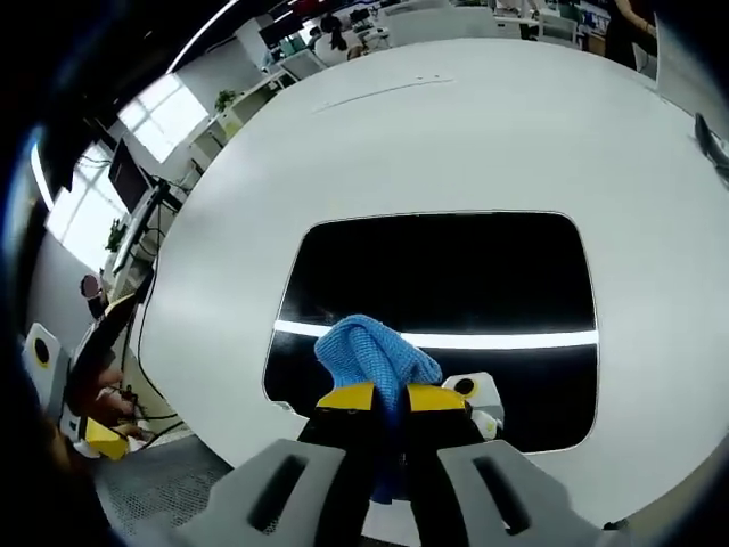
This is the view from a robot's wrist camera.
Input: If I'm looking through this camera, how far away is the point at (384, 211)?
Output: Looking through the camera, the point at (384, 211) is about 20.1 centimeters away.
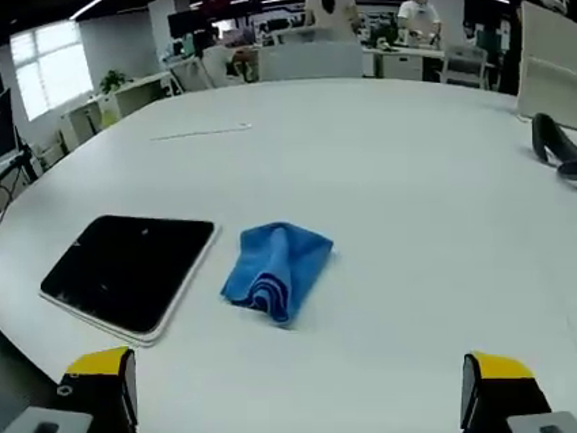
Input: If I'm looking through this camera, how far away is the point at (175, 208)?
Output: Looking through the camera, the point at (175, 208) is about 37.1 centimeters away.
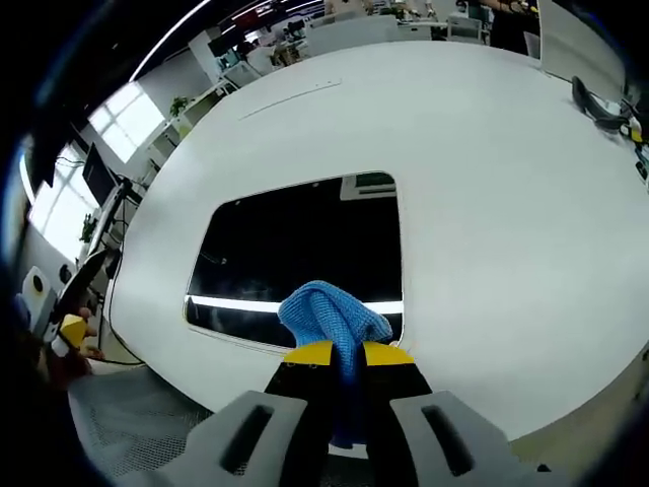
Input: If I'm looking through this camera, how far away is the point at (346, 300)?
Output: Looking through the camera, the point at (346, 300) is about 10.8 centimeters away.
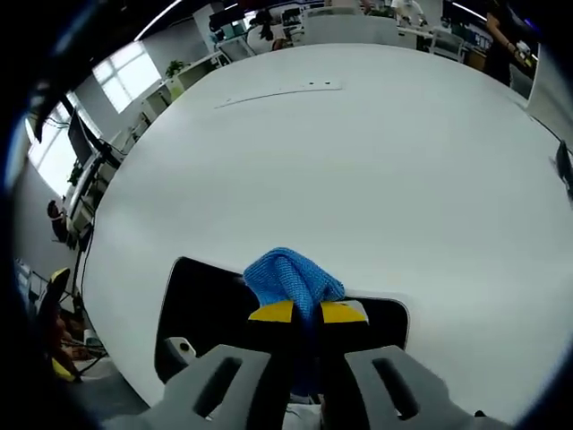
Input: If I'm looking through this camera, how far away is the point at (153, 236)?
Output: Looking through the camera, the point at (153, 236) is about 20.5 centimeters away.
